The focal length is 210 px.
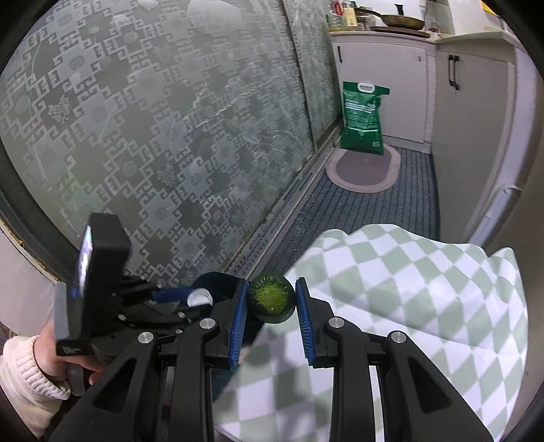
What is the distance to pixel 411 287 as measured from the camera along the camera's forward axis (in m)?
0.15

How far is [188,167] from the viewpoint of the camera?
1.349 feet

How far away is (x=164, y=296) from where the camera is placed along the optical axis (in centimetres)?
21.2

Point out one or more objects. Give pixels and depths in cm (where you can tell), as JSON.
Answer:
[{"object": "white knit sleeve", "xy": [31, 371]}, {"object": "green bag", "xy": [362, 119], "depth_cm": 97.0}, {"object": "white cap", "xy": [200, 296], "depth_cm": 24.1}, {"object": "green-checked tablecloth", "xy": [408, 289], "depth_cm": 14.8}, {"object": "bin", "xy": [218, 282], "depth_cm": 44.0}, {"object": "oval mat", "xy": [362, 170], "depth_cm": 97.6}]

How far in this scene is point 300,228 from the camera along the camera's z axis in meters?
0.82

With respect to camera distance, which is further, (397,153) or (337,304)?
(397,153)

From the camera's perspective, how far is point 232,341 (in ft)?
0.24

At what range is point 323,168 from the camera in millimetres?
1032

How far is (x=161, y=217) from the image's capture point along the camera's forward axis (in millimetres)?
385

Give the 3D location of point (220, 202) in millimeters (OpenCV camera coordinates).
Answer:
(-129, -69, 521)

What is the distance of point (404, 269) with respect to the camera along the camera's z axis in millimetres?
164

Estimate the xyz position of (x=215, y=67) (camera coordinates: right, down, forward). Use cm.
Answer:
(-13.0, -37.8, 36.7)

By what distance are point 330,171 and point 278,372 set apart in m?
1.02

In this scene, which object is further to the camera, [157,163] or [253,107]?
[253,107]

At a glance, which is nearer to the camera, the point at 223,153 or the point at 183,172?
the point at 183,172

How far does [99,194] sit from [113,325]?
0.851 feet

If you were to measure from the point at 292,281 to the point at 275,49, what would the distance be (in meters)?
0.71

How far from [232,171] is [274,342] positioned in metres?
0.46
